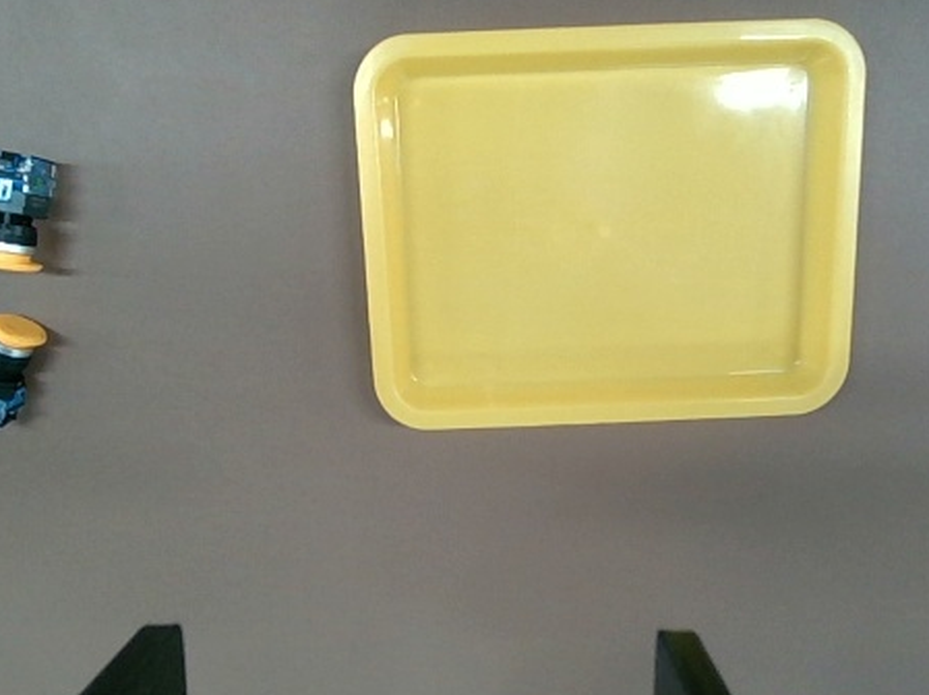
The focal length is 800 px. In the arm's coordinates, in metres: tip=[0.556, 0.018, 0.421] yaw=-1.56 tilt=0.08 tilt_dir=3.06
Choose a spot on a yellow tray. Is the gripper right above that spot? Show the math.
Yellow tray: pixel (611, 42)
Spot straight below the gripper: (464, 328)
Error right in the picture ≈ 0.098 m
Error up in the picture ≈ 0.190 m
Picture right, in the arm's axes = (cos(yaw), sin(yaw)) = (cos(-1.56), sin(-1.56)) = (0.011, -1.000)
Picture up, in the arm's axes = (-sin(yaw), cos(yaw)) = (1.000, 0.011)
Move = error right * picture right + error up * picture up = 0.098 * (0.011, -1.000) + 0.190 * (1.000, 0.011) = (0.191, -0.096) m
New position = tip + move = (0.556, 0.018) + (0.191, -0.096) = (0.747, -0.078) m
Length of the move = sqrt(0.191^2 + (-0.096)^2) = 0.214 m
Lined up (within 0.02 m)? 0.214 >= 0.02, so no
